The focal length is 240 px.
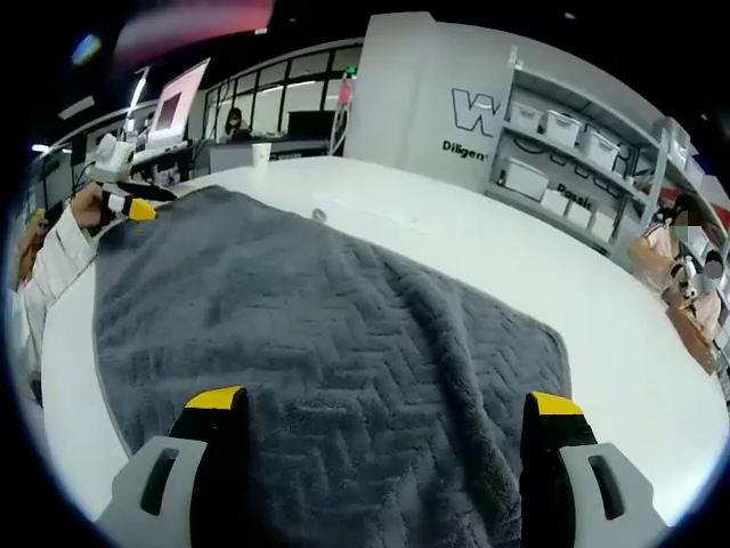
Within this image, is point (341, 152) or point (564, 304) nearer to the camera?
point (564, 304)

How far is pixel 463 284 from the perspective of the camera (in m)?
0.256

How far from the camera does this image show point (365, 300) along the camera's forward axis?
210 millimetres

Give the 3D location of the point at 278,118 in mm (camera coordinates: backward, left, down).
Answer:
(-3493, 1872, -3149)

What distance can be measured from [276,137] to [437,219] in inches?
106.63

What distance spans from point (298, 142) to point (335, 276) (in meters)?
2.604

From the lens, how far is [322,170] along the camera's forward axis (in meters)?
0.706

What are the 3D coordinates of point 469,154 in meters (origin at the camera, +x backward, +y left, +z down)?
(-2.153, -0.960, -1.368)

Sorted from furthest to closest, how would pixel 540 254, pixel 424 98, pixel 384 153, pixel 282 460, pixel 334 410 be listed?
pixel 384 153, pixel 424 98, pixel 540 254, pixel 334 410, pixel 282 460

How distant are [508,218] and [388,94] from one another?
244.6 centimetres

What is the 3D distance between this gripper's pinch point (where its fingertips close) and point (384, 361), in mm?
34

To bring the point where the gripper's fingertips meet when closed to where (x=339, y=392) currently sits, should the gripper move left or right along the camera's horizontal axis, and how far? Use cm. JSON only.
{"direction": "left", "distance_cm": 3.5}

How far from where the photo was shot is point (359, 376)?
0.148 m

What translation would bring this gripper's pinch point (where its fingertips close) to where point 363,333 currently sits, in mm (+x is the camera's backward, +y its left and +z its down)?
(-51, 22, -19)

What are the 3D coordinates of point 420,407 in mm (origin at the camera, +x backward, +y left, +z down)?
(-134, -26, 75)

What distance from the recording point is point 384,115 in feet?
7.344

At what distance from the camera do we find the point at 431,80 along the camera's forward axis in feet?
6.128

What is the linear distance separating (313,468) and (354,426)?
0.115 ft

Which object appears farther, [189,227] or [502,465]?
[189,227]

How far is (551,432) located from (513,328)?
15.8 cm

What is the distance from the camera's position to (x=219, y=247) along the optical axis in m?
0.244

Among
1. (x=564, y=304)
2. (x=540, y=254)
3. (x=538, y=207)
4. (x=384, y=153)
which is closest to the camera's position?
(x=564, y=304)

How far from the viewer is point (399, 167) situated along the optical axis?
252.5 centimetres

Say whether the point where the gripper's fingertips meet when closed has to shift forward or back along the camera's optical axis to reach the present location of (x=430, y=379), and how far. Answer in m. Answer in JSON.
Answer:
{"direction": "forward", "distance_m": 0.024}

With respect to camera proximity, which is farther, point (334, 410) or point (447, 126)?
point (447, 126)

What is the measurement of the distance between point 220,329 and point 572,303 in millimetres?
437

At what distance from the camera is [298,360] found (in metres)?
0.150
